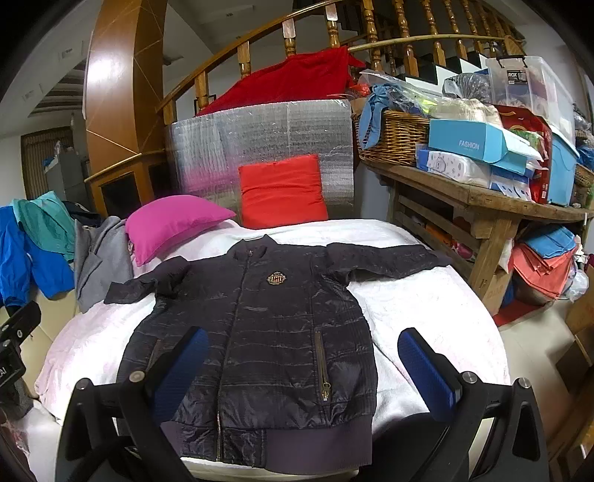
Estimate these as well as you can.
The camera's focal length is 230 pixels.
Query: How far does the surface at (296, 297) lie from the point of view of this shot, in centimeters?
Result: 50.9 cm.
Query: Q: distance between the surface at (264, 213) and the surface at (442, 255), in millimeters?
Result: 750 mm.
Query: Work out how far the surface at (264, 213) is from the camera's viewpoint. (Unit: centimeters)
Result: 100.7 cm.
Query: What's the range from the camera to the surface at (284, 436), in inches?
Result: 9.9 in.
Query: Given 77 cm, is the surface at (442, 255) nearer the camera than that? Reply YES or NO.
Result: YES.
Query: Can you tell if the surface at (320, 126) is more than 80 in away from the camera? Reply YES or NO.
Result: NO.
